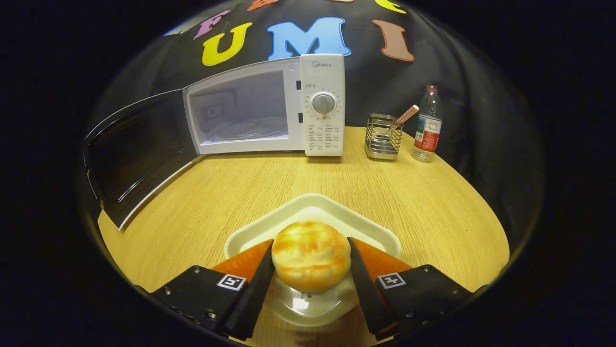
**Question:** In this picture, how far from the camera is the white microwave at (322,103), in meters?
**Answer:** It's roughly 0.241 m from the lens.

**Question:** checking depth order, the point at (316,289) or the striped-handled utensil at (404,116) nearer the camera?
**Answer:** The closer one is the point at (316,289).

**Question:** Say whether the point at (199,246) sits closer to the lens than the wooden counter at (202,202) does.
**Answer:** Yep.

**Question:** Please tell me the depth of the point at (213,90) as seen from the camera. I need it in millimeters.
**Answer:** 241 mm, roughly.

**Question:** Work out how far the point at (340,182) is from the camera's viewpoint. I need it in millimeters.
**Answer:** 267 mm or so.

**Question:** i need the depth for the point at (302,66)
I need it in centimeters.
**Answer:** Looks like 19.7 cm.

